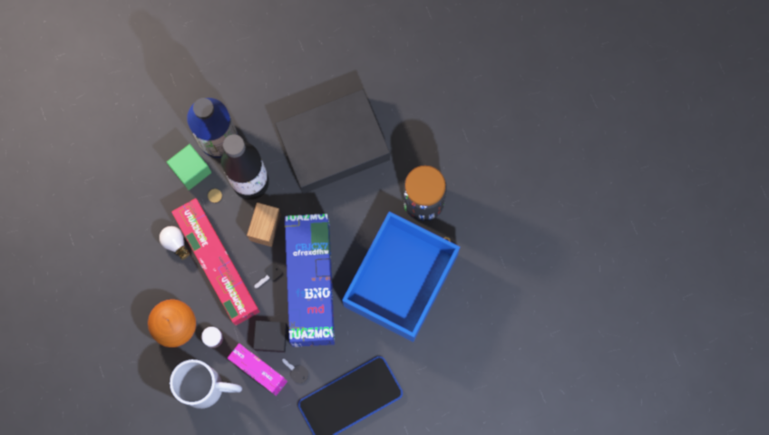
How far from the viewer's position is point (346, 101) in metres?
2.104

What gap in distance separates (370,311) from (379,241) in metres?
0.122

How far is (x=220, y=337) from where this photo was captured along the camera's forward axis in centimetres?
205.0

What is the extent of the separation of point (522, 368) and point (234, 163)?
554 millimetres

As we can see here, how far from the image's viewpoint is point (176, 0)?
7.194 feet

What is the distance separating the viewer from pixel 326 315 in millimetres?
2011

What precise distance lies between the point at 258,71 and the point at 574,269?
610 millimetres

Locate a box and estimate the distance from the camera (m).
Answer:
[333, 141], 2.090 m

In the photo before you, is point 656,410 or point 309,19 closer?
point 656,410

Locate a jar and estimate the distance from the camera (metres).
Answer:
(424, 193), 1.997 metres

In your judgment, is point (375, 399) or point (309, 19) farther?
point (309, 19)

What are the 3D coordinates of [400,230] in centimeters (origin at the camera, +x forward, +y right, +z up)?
(210.5, 2.5, -2.1)

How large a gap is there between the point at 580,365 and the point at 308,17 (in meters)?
0.725

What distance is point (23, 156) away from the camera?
7.015ft

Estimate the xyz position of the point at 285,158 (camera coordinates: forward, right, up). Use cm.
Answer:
(213.4, -16.2, 9.7)

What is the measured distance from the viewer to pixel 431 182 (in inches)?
78.75

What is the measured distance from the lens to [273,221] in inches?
81.31

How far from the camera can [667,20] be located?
2.179m
